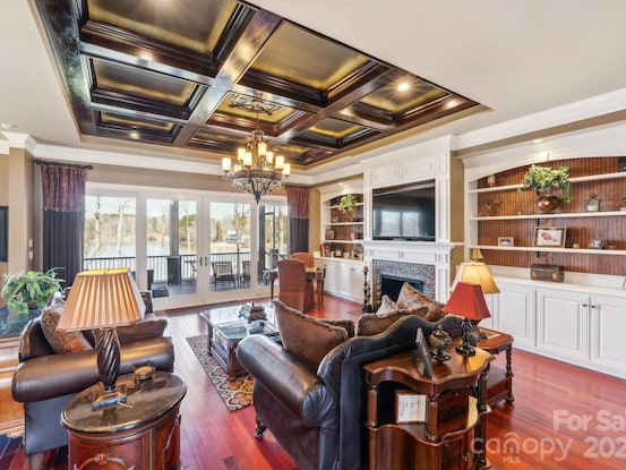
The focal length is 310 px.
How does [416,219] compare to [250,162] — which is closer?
[250,162]

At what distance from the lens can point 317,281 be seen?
6.24 meters

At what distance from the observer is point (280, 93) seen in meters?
3.23

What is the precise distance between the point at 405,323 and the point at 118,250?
553cm

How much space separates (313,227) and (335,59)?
16.8ft

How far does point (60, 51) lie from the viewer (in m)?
2.33

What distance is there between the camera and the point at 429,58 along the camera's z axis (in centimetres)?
244

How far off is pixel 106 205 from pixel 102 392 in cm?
482

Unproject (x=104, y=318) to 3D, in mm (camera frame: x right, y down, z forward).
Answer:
(-987, 396, 1437)

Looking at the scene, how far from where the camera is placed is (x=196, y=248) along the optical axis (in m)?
6.25

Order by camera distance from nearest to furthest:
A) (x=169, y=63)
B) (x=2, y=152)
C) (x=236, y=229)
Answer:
1. (x=169, y=63)
2. (x=2, y=152)
3. (x=236, y=229)

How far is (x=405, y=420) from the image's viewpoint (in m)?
1.73

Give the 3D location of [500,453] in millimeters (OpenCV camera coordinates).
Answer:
(1307, 1523, 2167)

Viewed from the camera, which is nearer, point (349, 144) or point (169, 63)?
point (169, 63)

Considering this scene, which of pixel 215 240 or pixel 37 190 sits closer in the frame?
pixel 37 190

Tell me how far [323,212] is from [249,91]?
15.9ft

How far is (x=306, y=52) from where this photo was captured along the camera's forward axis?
2.72 meters

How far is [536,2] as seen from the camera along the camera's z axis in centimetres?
184

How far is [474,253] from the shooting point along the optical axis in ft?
13.8

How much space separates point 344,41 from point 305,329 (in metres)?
2.04

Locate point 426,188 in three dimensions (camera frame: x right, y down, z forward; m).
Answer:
(1.76, -0.72, 4.82)

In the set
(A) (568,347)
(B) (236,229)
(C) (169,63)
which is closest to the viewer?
(C) (169,63)

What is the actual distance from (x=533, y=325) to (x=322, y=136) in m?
3.93
